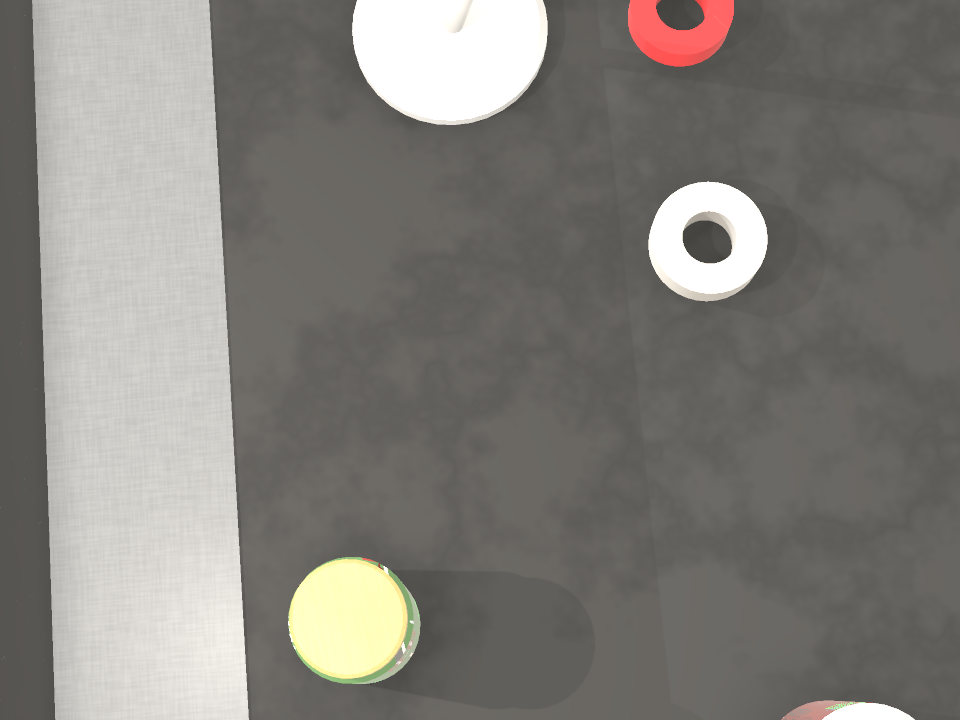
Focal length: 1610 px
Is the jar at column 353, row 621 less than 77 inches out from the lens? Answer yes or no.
Yes
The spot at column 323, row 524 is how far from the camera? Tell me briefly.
Somewhere near 36.8 inches.
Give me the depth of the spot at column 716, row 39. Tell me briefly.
About 38.3 inches.
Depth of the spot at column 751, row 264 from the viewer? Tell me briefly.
Somewhere near 37.2 inches.
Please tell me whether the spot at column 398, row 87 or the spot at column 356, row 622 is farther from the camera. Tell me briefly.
My answer is the spot at column 398, row 87.
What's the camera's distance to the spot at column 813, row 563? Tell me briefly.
Approximately 36.6 inches.
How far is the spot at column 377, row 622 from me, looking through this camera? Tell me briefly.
Approximately 32.0 inches.
